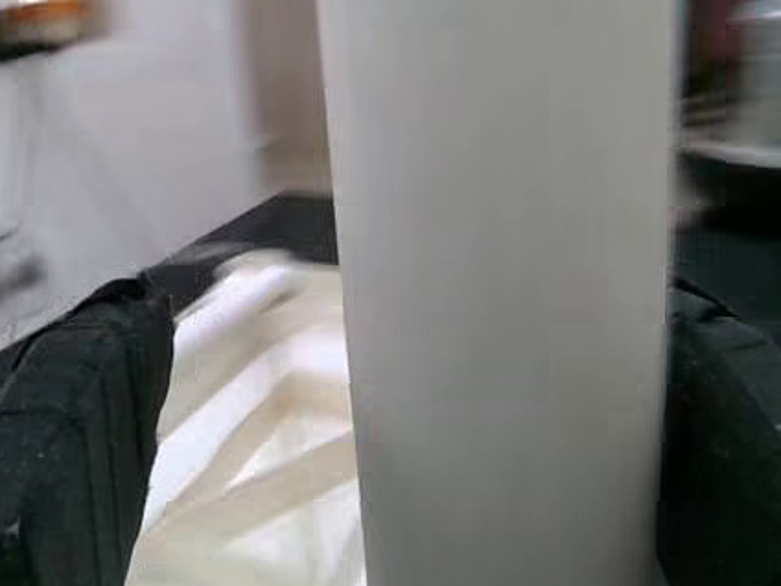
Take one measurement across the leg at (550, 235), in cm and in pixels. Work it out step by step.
Actual span ≈ 3.1 cm
Endpoints: (339, 235), (669, 235)
Span in pixels = 669 − 339 = 330 px
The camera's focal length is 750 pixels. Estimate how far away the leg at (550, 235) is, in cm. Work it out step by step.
Depth = focal length × actual span / span in pixels = 750 × 3.1 / 330 = 7.0 cm
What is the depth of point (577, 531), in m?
0.073
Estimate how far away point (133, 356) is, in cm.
8.4
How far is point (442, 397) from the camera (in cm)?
7.2
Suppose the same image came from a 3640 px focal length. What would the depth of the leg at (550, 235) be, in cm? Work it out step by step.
Depth = focal length × actual span / span in pixels = 3640 × 3.1 / 330 = 34.2 cm
